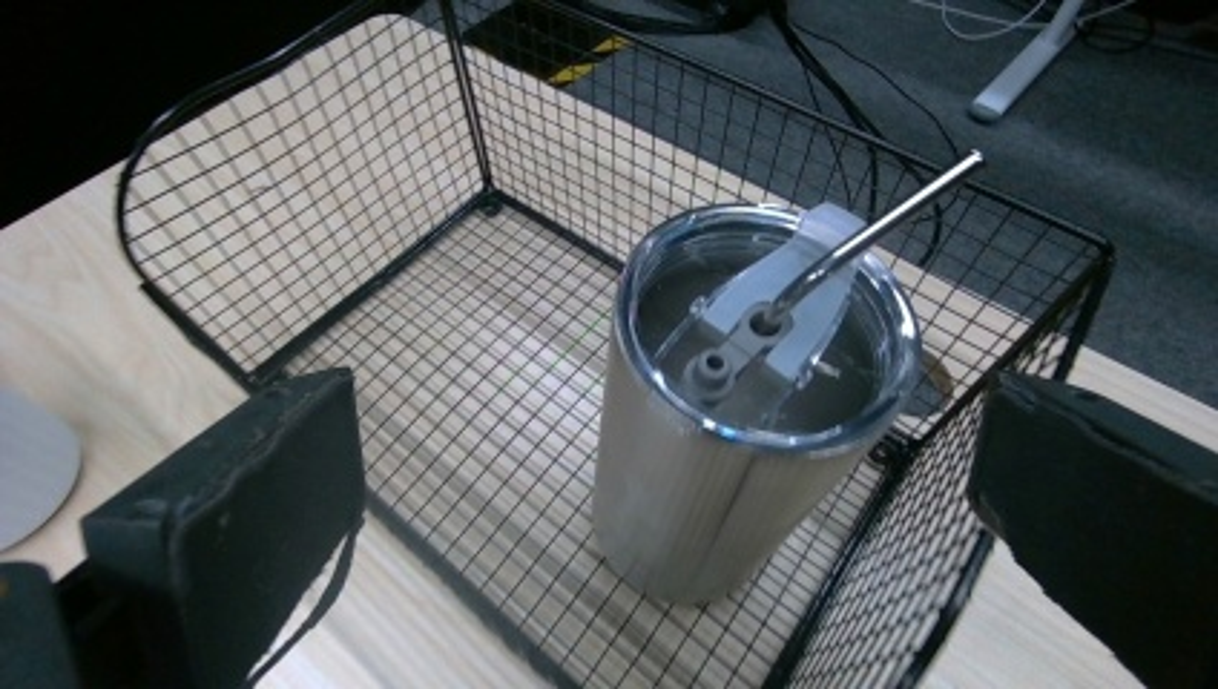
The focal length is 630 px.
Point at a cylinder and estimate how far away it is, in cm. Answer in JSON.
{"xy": [713, 480], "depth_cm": 17.6}
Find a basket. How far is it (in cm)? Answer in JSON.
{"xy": [392, 199], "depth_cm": 44.7}
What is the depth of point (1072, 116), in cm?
143.6
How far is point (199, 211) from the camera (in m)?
0.44
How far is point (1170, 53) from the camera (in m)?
1.56
